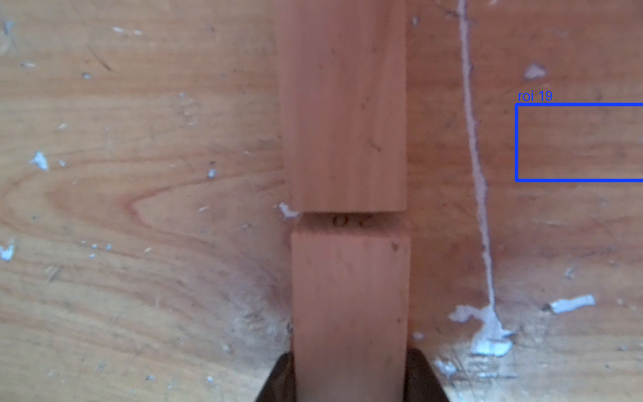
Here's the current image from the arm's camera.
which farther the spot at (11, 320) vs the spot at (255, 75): the spot at (11, 320)
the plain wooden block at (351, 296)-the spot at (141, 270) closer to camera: the plain wooden block at (351, 296)
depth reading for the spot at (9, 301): 12 cm
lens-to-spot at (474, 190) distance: 8 cm
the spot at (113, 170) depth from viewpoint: 10 cm
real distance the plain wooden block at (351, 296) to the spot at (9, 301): 10 cm
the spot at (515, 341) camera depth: 9 cm
